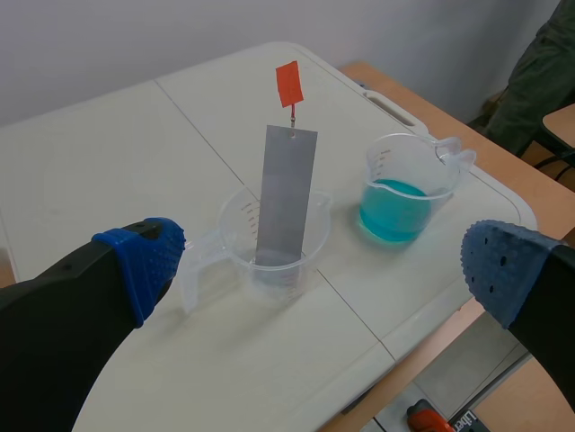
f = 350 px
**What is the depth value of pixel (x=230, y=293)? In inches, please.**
13.8 in

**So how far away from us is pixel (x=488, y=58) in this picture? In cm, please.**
143.2 cm

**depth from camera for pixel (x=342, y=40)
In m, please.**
0.923 m

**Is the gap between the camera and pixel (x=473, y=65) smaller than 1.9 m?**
yes

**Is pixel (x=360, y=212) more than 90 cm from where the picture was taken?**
no

